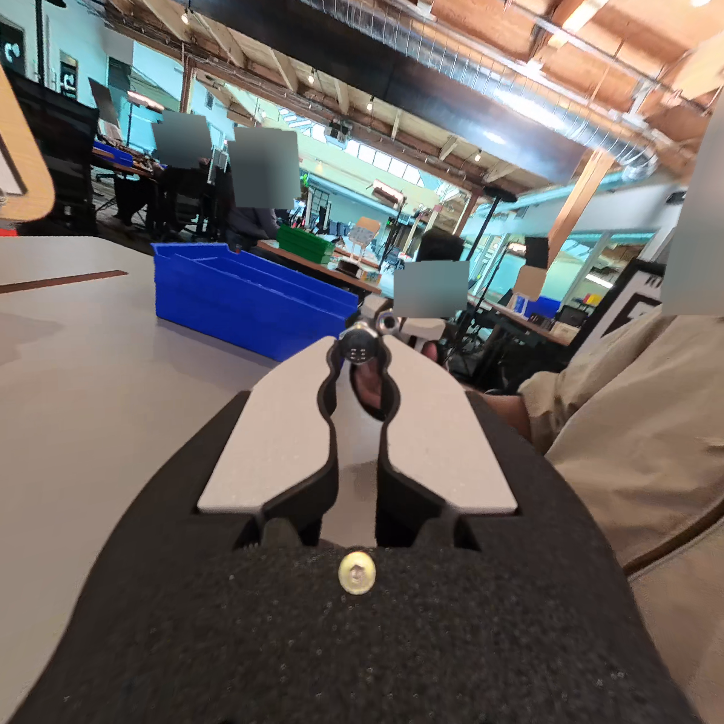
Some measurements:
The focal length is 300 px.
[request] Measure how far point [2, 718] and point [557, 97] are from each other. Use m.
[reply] 4.44 m
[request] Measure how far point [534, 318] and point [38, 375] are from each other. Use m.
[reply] 2.53 m
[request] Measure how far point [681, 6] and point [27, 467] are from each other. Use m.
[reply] 4.46 m
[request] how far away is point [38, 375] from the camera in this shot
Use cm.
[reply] 27 cm
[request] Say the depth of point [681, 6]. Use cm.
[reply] 235 cm
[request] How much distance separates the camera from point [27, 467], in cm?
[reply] 20 cm
